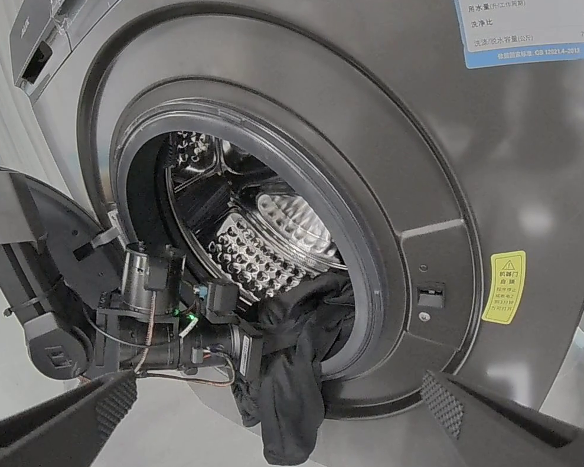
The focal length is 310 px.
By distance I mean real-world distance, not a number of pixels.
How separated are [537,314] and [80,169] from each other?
0.494m

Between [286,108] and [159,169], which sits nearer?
[286,108]

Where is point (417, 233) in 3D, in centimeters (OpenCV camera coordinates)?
(7.7, 0.0, 18.2)

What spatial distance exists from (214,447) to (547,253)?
704 millimetres

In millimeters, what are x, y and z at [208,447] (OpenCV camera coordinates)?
(-177, 475, 580)

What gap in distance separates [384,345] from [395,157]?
16.3 centimetres

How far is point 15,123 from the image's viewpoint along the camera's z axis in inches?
56.45

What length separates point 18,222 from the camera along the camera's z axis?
0.649 feet

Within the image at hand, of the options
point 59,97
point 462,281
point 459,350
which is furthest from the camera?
point 59,97

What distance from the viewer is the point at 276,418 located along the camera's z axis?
1.056 feet

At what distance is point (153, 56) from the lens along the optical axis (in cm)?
20.1

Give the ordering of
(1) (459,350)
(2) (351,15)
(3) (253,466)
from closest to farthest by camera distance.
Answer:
(2) (351,15) < (1) (459,350) < (3) (253,466)

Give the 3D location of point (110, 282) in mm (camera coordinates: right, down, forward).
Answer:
(-253, 71, 385)

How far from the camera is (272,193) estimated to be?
24.69 inches

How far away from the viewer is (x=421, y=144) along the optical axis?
148 millimetres

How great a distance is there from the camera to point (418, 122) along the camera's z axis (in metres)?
0.141

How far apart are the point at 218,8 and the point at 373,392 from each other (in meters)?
0.353

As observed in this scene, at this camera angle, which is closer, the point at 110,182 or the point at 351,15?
the point at 351,15

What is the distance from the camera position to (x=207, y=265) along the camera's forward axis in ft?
1.534

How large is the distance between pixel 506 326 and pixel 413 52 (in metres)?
0.174

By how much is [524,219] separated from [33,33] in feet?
1.582

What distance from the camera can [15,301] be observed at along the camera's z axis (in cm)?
20.4

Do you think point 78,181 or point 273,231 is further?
point 273,231
